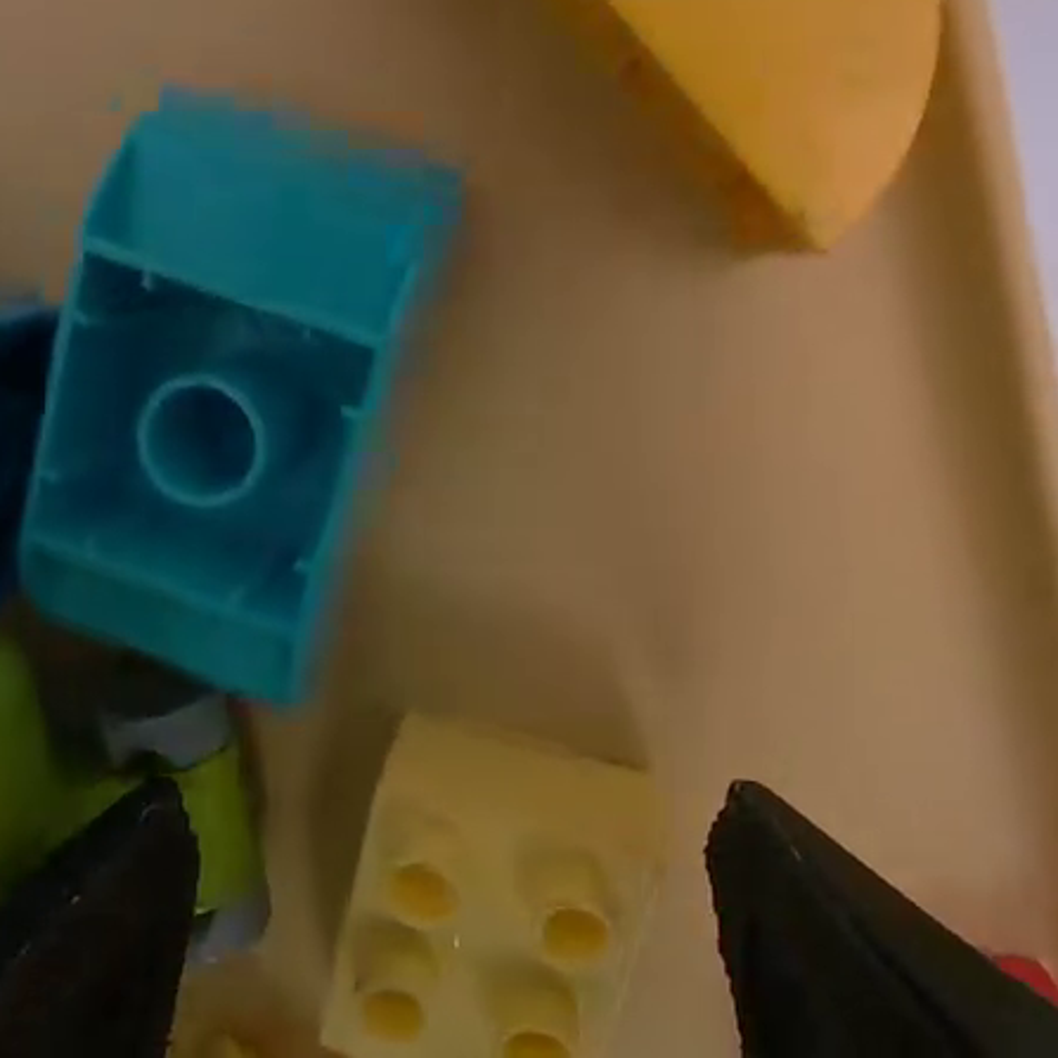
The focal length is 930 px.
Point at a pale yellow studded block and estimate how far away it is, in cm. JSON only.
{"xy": [484, 905], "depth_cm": 10.0}
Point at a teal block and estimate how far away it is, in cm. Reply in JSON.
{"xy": [223, 384], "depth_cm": 8.9}
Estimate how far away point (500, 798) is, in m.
0.10
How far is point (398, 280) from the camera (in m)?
0.09
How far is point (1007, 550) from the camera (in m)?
0.10
